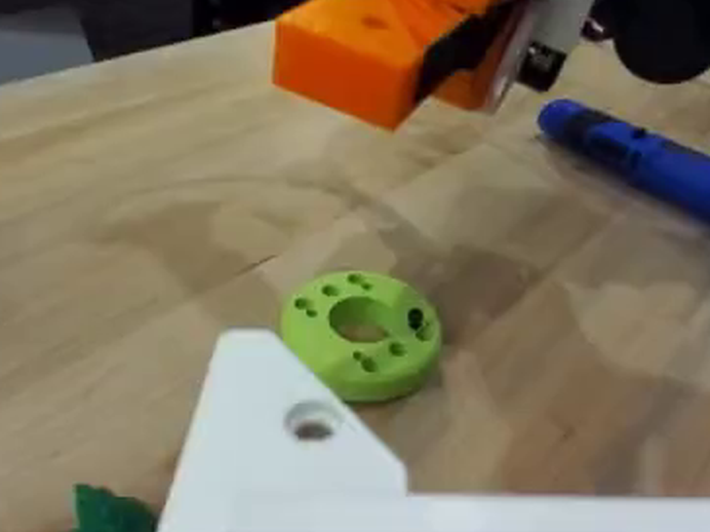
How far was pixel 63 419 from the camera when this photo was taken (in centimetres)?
34.4

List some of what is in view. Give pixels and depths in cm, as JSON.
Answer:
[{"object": "holder", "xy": [295, 455], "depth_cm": 10.1}]

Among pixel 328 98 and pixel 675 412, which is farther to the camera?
pixel 675 412

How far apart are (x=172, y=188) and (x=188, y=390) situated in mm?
192

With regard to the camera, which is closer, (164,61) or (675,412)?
(675,412)

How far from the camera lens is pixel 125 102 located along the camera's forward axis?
1.979 ft

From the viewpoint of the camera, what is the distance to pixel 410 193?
0.535 m

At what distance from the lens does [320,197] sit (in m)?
0.517

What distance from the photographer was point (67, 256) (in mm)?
438

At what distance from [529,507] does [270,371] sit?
50 mm

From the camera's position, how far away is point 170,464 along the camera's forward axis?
329 millimetres

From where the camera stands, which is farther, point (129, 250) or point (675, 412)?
point (129, 250)

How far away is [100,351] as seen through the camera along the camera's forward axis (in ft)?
1.248

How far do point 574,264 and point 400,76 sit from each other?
335 millimetres

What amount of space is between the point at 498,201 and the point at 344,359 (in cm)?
23.2

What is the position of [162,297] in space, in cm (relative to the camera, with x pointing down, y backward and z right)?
(1.8, -41.8, -11.0)

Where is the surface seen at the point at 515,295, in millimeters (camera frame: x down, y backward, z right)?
(19, -450, 103)

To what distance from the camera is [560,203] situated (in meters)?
0.546
